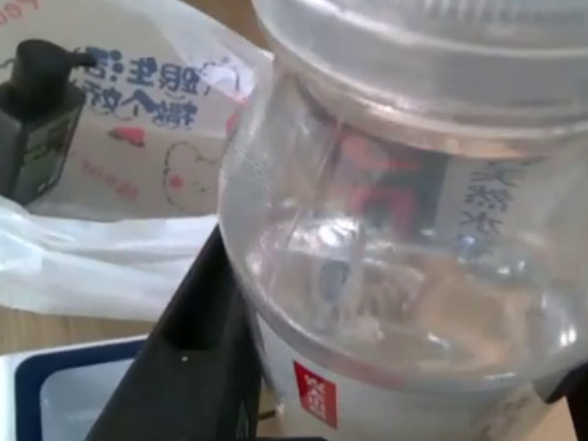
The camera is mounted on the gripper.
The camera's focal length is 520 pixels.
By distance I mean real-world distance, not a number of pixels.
Question: What's the as-the-crow-flies distance from the point at [169, 338] to the point at [7, 193]? Tell me briefly.
Answer: They're about 362 millimetres apart.

Question: Could you check which is nearer to the camera, the point at [171, 244] or the point at [215, 148]? Tell me briefly.
Answer: Should be the point at [171, 244].

Question: i need the depth for the point at [98, 15]
Tell me briefly.
Answer: Roughly 417 millimetres from the viewpoint.

Question: What's nearer the camera in this picture, the point at [7, 193] or the point at [169, 338]? Tell me briefly.
Answer: The nearer one is the point at [169, 338].

Question: Work out how far the point at [126, 147] is from the camera's viewpoint. Tell me briefly.
Answer: About 492 millimetres.

